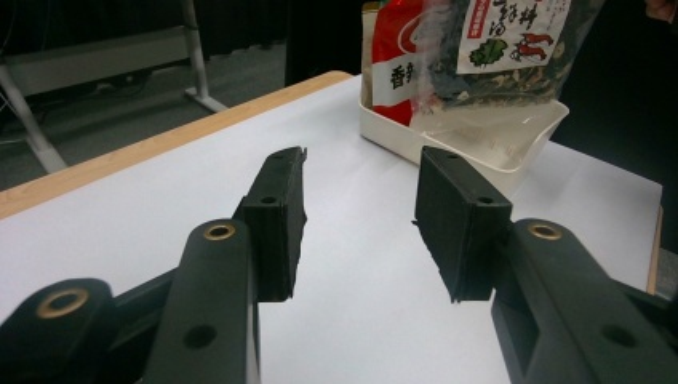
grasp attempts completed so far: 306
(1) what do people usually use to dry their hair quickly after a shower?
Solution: a hair dryer
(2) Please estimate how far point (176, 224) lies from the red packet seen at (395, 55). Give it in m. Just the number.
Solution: 0.303
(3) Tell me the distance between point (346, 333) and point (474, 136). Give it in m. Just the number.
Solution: 0.352
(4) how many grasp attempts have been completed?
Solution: 306 attempts
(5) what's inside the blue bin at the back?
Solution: the bin is white, and it holds food packets
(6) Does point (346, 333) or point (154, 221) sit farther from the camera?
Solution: point (154, 221)
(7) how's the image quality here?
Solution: it's a bit soft and grainy, with a dark background.
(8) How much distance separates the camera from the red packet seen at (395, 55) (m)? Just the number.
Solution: 0.402
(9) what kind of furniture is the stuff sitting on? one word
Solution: table
